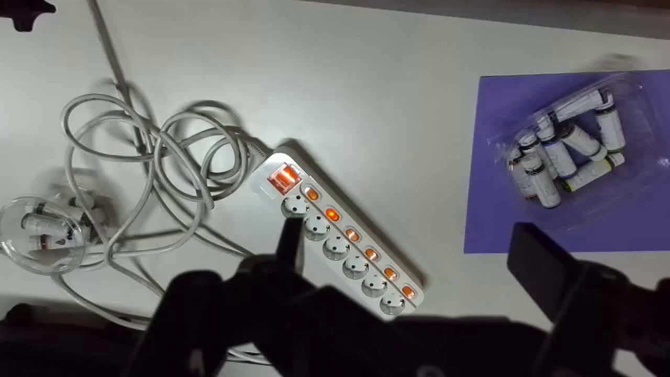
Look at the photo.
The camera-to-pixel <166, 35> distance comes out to 49 cm.
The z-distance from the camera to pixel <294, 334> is 10 cm.
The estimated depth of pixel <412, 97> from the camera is 51 cm.
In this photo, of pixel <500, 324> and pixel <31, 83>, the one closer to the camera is pixel <500, 324>.
